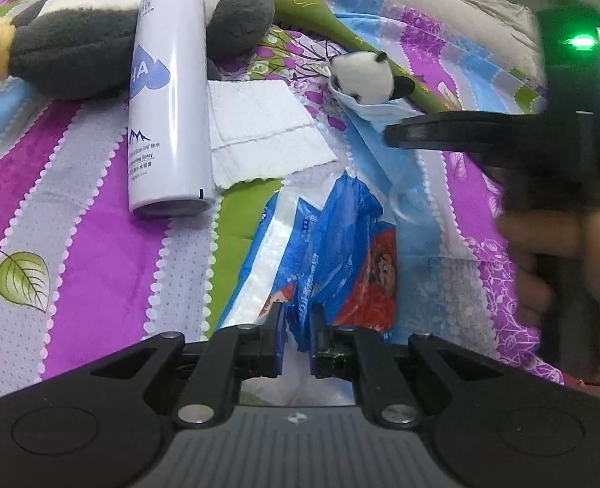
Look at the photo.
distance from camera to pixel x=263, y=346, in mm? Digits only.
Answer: 97
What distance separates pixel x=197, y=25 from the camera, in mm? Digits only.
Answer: 223
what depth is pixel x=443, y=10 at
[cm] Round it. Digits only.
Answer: 49
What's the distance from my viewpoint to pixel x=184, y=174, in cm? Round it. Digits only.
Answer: 20
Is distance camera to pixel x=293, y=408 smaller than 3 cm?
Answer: no
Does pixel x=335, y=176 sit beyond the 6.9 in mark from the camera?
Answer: yes
